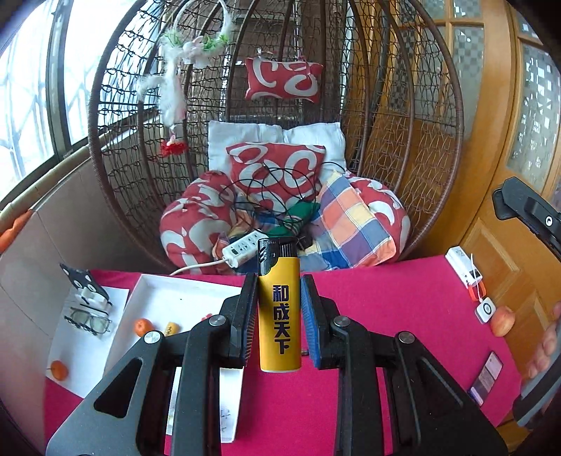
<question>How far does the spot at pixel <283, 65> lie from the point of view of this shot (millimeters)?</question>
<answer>682</answer>
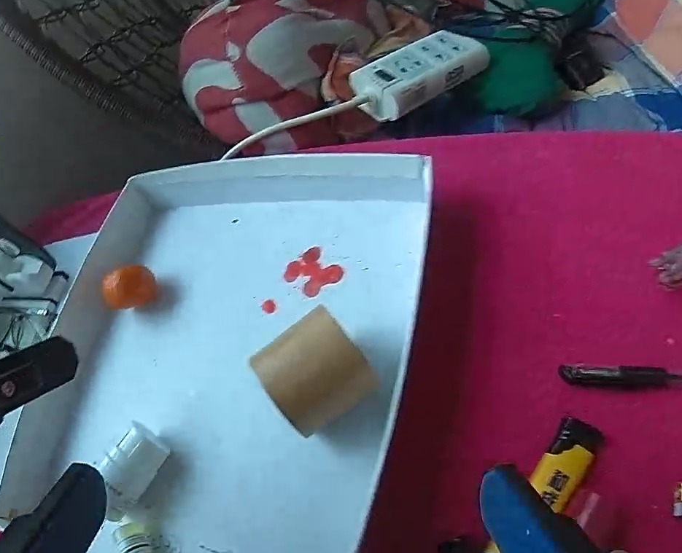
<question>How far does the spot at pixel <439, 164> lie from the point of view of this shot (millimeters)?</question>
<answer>323</answer>
